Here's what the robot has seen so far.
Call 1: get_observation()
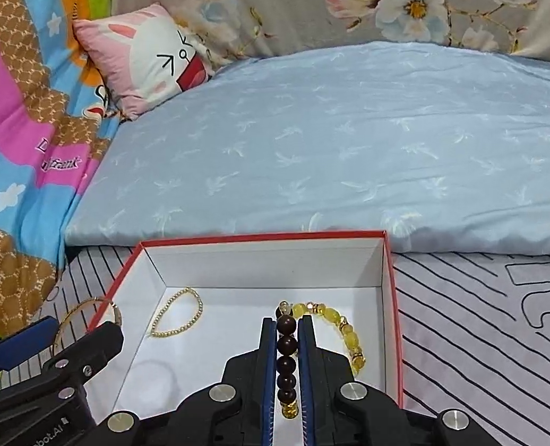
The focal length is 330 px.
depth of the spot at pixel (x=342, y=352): 0.24 m
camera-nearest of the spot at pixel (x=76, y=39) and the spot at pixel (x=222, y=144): The spot at pixel (x=222, y=144)
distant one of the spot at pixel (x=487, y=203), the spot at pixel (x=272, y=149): The spot at pixel (x=272, y=149)
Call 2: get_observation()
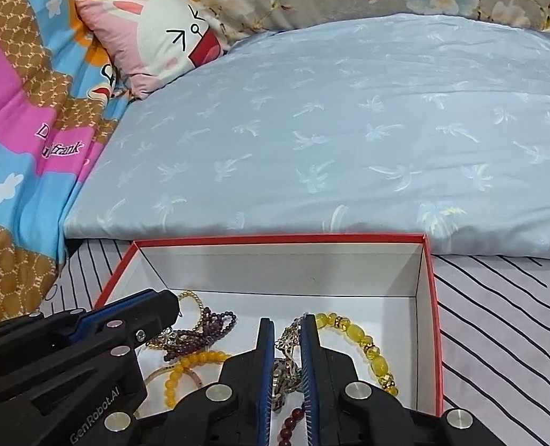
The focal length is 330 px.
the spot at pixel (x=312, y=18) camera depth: 0.83 m
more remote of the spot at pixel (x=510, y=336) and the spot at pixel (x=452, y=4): The spot at pixel (x=452, y=4)
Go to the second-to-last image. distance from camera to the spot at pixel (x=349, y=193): 0.34 m
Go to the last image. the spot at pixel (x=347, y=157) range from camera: 0.33 m
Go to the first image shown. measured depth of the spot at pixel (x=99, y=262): 0.40 m
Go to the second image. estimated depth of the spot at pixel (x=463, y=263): 0.23 m
